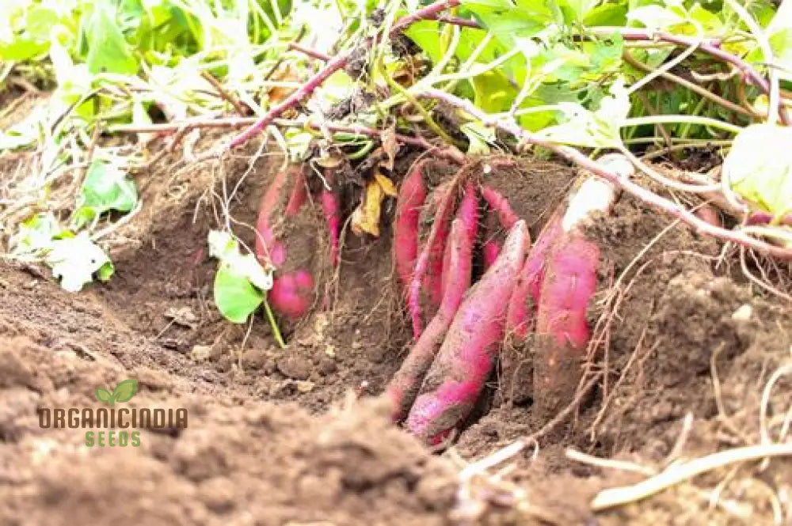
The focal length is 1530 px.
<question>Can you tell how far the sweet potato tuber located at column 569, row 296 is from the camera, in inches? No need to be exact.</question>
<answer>42 in</answer>
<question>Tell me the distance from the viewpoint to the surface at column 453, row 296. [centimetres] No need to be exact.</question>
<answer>120 cm</answer>
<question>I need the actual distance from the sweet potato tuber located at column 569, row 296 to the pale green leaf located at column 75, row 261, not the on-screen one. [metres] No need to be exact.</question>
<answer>0.51 m</answer>
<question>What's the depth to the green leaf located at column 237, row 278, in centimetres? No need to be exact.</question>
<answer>132 cm</answer>
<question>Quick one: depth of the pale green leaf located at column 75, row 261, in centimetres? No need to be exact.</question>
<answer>137 cm</answer>
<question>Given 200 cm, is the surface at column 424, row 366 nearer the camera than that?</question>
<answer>Yes</answer>
